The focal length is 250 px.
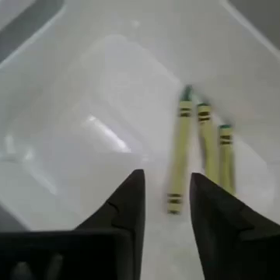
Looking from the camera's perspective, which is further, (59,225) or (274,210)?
(274,210)

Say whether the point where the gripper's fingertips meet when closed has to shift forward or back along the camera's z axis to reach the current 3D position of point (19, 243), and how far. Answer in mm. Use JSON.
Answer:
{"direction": "back", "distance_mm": 74}

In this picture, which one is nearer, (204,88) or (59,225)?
(59,225)

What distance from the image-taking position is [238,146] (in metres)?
0.188

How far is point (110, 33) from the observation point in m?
0.194

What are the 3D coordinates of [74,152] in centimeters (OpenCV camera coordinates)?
(-4.6, 0.9, 17.8)

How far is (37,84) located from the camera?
176mm

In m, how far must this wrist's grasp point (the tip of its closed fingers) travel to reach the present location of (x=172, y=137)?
0.080

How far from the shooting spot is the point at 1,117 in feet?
0.554

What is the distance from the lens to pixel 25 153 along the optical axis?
17.4cm

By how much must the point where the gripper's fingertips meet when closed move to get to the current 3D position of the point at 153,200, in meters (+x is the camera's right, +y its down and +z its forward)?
(-0.003, 0.024, 0.071)

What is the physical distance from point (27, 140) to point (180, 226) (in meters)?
0.124

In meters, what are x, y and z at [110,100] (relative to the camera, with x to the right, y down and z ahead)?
(-0.022, -0.029, 0.186)

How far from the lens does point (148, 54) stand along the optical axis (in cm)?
19.3

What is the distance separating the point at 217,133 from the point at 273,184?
0.190ft

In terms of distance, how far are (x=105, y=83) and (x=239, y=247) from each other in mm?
151

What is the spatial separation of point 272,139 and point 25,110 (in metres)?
0.172

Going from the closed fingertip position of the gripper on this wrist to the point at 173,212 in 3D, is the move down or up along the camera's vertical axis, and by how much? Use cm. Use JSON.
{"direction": "down", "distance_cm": 3.3}

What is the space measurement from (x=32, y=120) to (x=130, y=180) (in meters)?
0.115

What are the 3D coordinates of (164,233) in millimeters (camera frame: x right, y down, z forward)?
(17, 66, 177)

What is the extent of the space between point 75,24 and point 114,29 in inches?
1.66

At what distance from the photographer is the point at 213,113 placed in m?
0.187

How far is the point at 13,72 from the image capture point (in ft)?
0.476

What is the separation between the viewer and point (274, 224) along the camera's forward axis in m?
0.063
